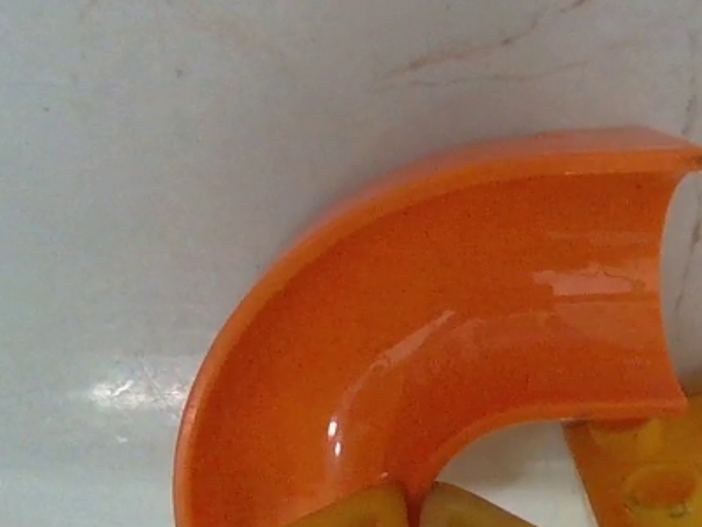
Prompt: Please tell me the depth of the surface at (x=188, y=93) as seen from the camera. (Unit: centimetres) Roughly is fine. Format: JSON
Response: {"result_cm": 9}

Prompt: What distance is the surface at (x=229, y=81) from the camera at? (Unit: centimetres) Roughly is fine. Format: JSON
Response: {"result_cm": 9}

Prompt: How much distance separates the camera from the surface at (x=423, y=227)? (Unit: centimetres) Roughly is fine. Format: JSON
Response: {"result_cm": 8}

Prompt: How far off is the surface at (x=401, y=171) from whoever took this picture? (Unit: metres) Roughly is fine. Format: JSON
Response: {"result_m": 0.09}

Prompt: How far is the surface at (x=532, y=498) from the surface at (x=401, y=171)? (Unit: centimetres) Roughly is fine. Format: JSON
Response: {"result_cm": 5}

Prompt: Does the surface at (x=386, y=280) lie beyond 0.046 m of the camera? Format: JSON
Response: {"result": true}

